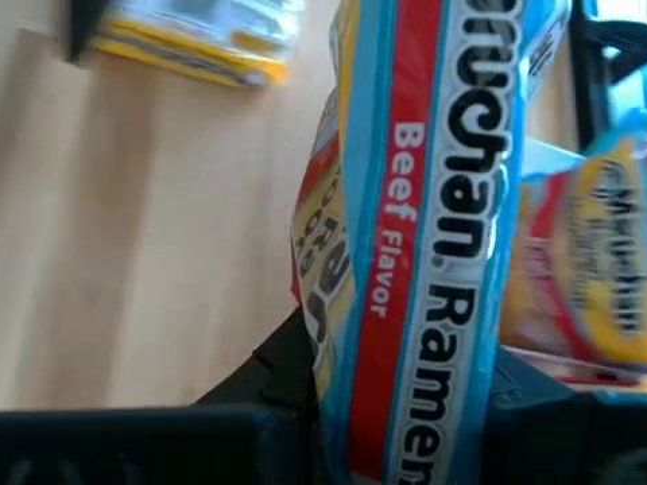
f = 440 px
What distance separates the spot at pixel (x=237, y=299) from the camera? 255 mm
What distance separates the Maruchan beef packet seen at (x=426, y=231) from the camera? 54 mm
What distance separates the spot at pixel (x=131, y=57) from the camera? 264 mm
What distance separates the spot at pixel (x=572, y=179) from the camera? 249 mm
